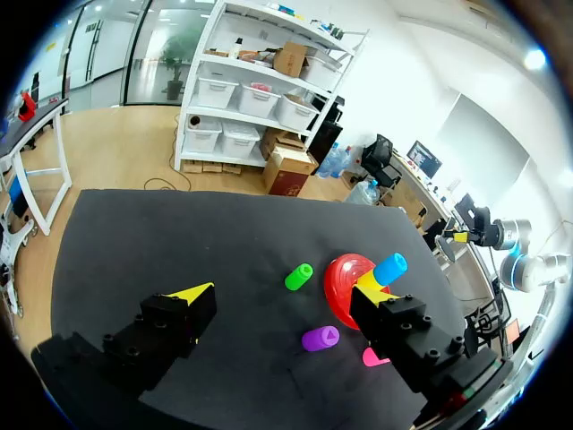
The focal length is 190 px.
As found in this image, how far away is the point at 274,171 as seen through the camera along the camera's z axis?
1.513 m

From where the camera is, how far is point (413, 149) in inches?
90.46

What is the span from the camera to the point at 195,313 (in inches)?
2.84

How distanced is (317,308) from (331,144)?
1948 mm

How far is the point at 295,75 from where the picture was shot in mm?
972

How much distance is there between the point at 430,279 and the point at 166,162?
6.463ft

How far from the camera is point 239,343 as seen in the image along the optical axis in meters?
0.206

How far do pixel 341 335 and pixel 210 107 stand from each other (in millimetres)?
1416

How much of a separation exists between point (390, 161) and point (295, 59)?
2.090 metres

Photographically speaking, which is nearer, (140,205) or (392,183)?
(140,205)

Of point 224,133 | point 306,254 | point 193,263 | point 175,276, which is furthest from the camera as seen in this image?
point 224,133

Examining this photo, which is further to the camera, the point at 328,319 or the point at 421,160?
the point at 421,160

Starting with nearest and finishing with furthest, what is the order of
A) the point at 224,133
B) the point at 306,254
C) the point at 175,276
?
the point at 175,276
the point at 306,254
the point at 224,133

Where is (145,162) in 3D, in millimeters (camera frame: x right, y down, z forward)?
(-1327, -501, 1238)

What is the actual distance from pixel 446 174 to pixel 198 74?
10.234 feet

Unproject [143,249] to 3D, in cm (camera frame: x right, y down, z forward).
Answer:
(-23.6, 4.8, 22.3)

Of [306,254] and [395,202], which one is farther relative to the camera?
[395,202]

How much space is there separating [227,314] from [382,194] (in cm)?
261.5

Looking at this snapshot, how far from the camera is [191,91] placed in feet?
2.817

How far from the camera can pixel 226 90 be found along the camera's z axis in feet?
3.294

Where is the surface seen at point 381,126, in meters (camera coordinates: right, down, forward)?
(1.234, -1.301, 2.236)

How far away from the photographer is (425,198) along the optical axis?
2.060 metres

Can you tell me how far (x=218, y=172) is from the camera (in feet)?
5.094
